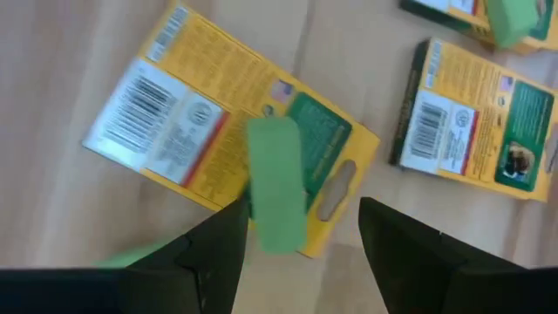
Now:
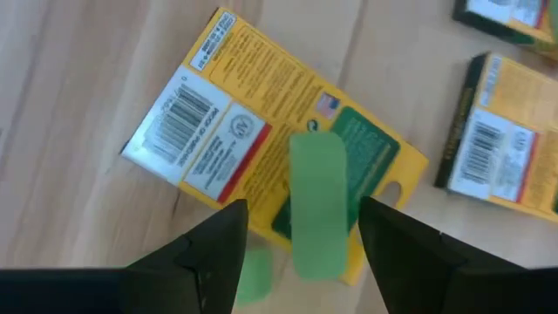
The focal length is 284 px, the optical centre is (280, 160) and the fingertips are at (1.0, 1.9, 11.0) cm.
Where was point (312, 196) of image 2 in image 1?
[270, 177]
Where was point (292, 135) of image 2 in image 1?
[249, 121]
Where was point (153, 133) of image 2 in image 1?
[114, 123]
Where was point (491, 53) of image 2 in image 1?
[432, 39]
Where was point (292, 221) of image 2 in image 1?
[254, 201]
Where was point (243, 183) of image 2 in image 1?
[204, 167]
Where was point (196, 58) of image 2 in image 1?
[152, 50]
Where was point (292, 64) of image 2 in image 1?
[246, 54]
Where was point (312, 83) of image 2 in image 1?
[266, 71]
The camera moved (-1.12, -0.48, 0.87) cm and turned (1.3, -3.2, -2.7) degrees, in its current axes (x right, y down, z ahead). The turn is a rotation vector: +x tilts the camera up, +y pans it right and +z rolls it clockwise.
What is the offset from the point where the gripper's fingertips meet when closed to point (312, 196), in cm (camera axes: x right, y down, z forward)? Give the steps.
Same point in image 1: (270, 177)
Lens distortion: small
Without the rotation = (270, 177) rotated by (-1.3, 3.2, 2.7) degrees = (285, 183)
Parallax in x = 285 − 312 = -27 px
Pixels from centre = 285 − 280 = 5 px
Depth = (focal length × move right − pixels from centre × move ahead) / parallax = (284 × (-1.12) − 5 × 0.87) / (-27) = (-318.08 − 4.35) / (-27) = -322.43 / (-27) = 11.9 cm
Right of the camera = (x − centre x) × depth / focal length = (312 − 280) × 11.9 / 284 = 1.3 cm
Down from the camera = (y − centre y) × depth / focal length = (196 − 160) × 11.9 / 284 = 1.5 cm
Offset = (right, down, depth) − fingertips = (1.3, 1.5, 11.9) − (1.0, 1.9, 11.0) = (0.3, -0.4, 0.9) cm
Is that point where the fingertips would close? maybe
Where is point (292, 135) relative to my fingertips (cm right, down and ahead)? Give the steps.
Same point in image 1: (249, 121)
Lens distortion: small
Without the rotation = (249, 121) rotated by (-1.3, 3.2, 2.7) degrees = (267, 127)
Parallax in x = 267 − 292 = -25 px
Pixels from centre = 267 − 280 = -13 px
Depth = (focal length × move right − pixels from centre × move ahead) / parallax = (284 × (-1.12) − (-13) × 0.87) / (-25) = (-318.08 − (-11.31)) / (-25) = -306.77 / (-25) = 12.3 cm
Right of the camera = (x − centre x) × depth / focal length = (292 − 280) × 12.3 / 284 = 0.5 cm
Down from the camera = (y − centre y) × depth / focal length = (135 − 160) × 12.3 / 284 = -1.1 cm
Offset = (right, down, depth) − fingertips = (0.5, -1.1, 12.3) − (1.0, 1.9, 11.0) = (-0.5, -3.0, 1.3) cm
Is that point where the fingertips would close? no
